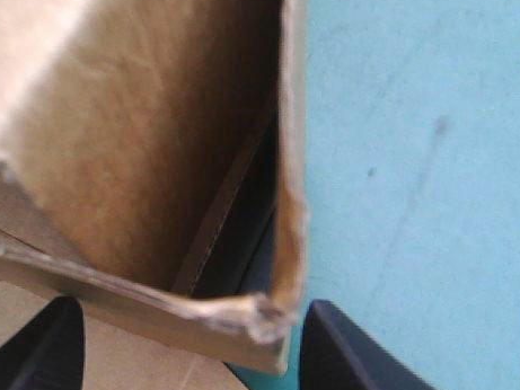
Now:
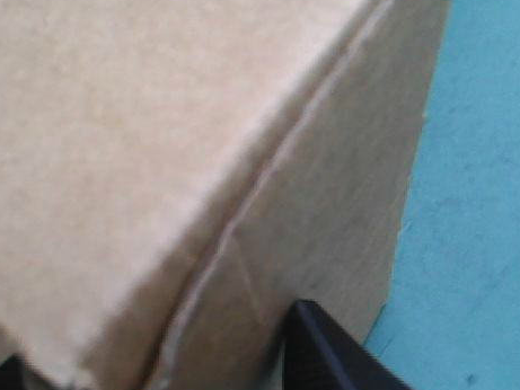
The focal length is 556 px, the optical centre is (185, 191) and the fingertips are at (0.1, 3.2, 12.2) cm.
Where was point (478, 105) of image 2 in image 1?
out of view
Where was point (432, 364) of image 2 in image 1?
[339, 167]
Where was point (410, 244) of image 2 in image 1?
[310, 71]
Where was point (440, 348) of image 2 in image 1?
[344, 153]
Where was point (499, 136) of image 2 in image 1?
out of view
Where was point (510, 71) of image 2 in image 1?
out of view
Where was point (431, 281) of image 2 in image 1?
[331, 99]
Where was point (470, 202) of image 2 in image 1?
[357, 25]
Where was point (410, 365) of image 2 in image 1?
[321, 172]
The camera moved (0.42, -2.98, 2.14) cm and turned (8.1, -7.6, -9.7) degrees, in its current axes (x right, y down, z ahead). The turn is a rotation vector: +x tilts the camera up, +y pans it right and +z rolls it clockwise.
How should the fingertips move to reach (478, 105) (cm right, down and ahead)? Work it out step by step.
In image 1: out of view, so can't triangulate
Estimated depth: about 26.9 cm
Right of the camera: about 14.0 cm
Down from the camera: about -4.1 cm
From the fingertips = (right, down, depth) - fingertips = (14.0, -4.1, 26.9) - (0.1, 3.2, 12.2) = (13.9, -7.3, 14.7) cm
Would closing now pinch that exact spot? no
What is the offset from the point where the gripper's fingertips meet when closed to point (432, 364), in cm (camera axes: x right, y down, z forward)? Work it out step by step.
In image 1: (339, 167)
Lens distortion: small
Without the rotation = (339, 167) rotated by (-8.1, 7.6, 9.7) degrees = (418, 281)
Disparity in y = 281 - 364 = -83 px
Pixels from centre = 281 - 191 = 90 px
Depth = (focal length * move down - pixels from centre * move ahead) / disparity = (556 * (-2.98) - 90 * 2.14) / (-83) = (-1656.88 - 192.6) / (-83) = -1849.48 / (-83) = 22.3 cm
Right of the camera = (x - centre x) * depth / focal length = (432 - 185) * 22.3 / 556 = 9.9 cm
Down from the camera = (y - centre y) * depth / focal length = (364 - 191) * 22.3 / 556 = 6.9 cm
From the fingertips = (right, down, depth) - fingertips = (9.9, 6.9, 22.3) - (0.1, 3.2, 12.2) = (9.8, 3.7, 10.1) cm
Would closing now pinch that exact spot? no
